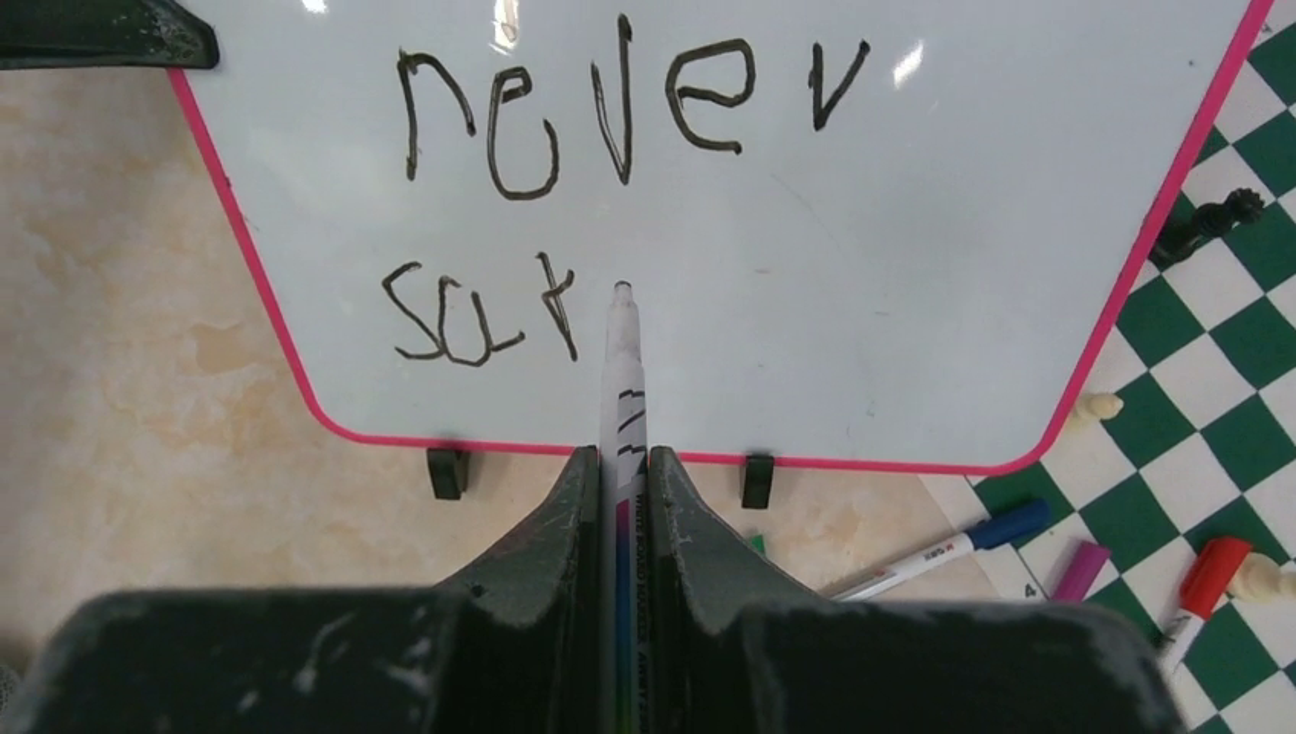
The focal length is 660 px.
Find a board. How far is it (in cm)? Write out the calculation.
Pixel: (865, 179)
Edge pixels: (236, 236), (1151, 236)
Span in pixels = 1151 - 236 = 915 px
Actual span: about 34.9 cm
Depth = focal length * actual span / span in pixels = 660 * 34.9 / 915 = 25.2 cm
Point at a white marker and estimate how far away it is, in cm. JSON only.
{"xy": [622, 427], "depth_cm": 13.9}
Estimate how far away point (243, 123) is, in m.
0.237
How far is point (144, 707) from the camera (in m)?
0.030
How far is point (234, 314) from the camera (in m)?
0.366
